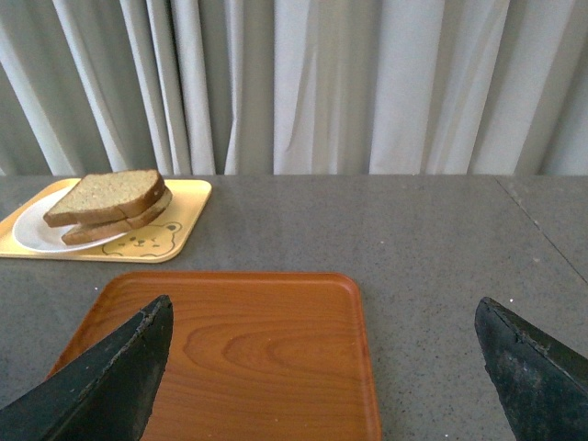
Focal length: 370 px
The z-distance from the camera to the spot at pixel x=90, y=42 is 59.1 cm.
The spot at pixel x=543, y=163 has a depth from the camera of 69.7 cm.
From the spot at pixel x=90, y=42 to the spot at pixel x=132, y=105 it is 11.4 cm.
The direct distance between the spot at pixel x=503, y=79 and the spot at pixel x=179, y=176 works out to 59.0 cm.
